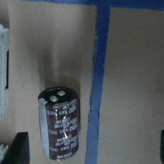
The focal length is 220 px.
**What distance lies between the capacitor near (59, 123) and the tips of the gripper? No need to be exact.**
The gap is 3 cm.

